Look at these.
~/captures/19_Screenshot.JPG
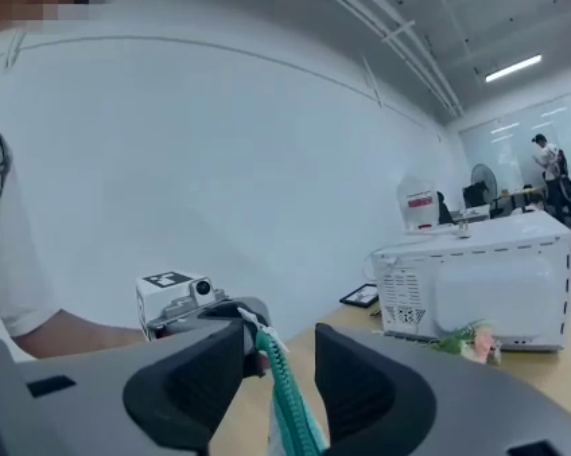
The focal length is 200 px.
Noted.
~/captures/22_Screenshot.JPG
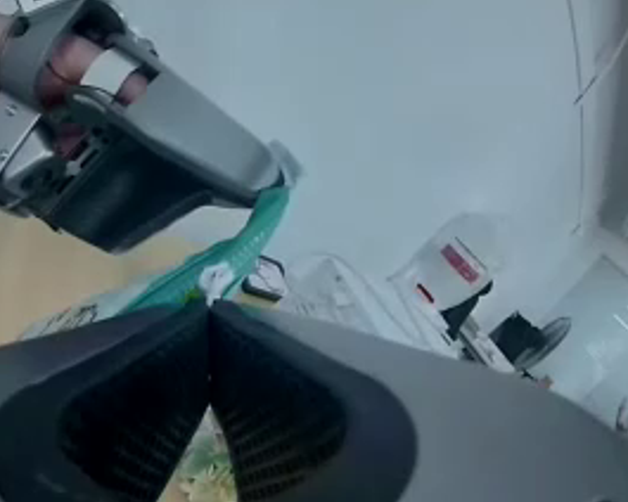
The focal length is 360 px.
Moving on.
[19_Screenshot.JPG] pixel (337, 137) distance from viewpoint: 1.247 m
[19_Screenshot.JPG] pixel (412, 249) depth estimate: 0.448 m
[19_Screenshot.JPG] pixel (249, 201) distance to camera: 0.836 m
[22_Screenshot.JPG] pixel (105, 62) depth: 0.127 m
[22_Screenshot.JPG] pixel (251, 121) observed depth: 0.809 m
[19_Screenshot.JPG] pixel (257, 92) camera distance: 0.941 m
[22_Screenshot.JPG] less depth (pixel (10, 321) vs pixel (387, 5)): Pixel (10, 321)
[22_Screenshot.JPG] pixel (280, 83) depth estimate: 0.769 m
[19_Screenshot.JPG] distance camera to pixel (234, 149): 0.828 m
